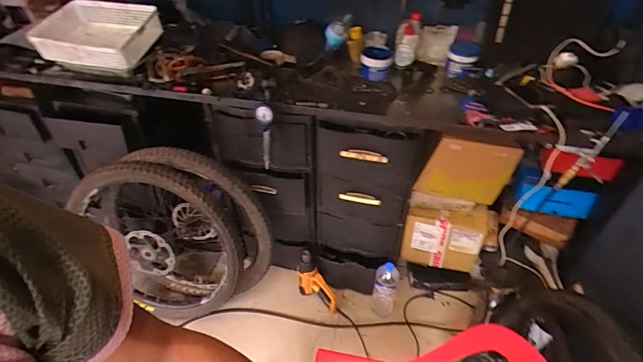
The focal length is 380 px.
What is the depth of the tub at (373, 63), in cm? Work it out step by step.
Edge pixels: (375, 46), (375, 81)
Physical size ~ 12.0 cm
Size in pixels = 81 - 46 = 35 px
Depth = focal length * physical size / size in pixels = 380 * 12.0 / 35 = 130.3 cm
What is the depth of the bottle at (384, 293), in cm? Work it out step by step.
Edge pixels: (389, 261), (381, 317)
Physical size ~ 22.3 cm
Size in pixels = sqrt((389 - 381)**2 + (317 - 261)**2) = 57 px
Depth = focal length * physical size / size in pixels = 380 * 22.3 / 57 = 148.7 cm
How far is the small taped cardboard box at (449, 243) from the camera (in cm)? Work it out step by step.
Edge pixels: (402, 238), (485, 238)
Physical size ~ 31.6 cm
Size in pixels = 485 - 402 = 83 px
Depth = focal length * physical size / size in pixels = 380 * 31.6 / 83 = 144.7 cm
